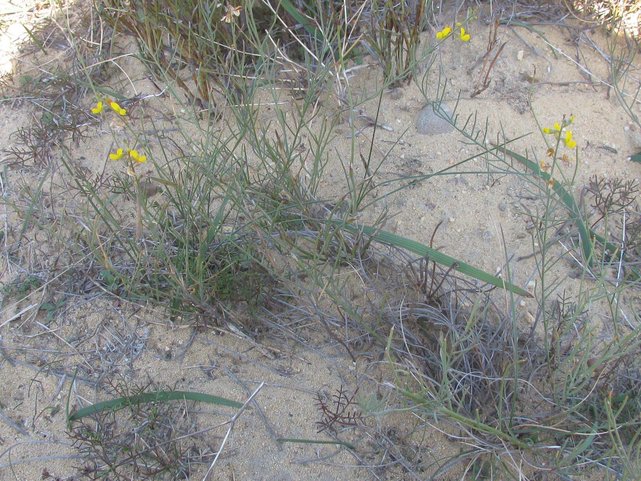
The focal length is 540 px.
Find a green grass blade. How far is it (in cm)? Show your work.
Location: (437, 257)
Edge pixels: (346, 224), (532, 296)
Size in pixels = sqrt((532 - 346)^2 + (296 - 224)^2) = 199 px
Actual size: about 18.0 cm
Depth = focal length * actual size / size in pixels = 540 * 18.0 / 199 = 48.8 cm
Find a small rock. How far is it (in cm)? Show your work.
Location: (434, 120)
Edge pixels: (416, 126), (453, 113)
Size in pixels = sqrt((453 - 416)^2 + (126 - 113)^2) = 39 px
Actual size: about 4.4 cm
Depth = focal length * actual size / size in pixels = 540 * 4.4 / 39 = 60.9 cm
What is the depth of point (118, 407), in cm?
45.5
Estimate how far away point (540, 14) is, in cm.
66.8
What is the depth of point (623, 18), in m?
0.634
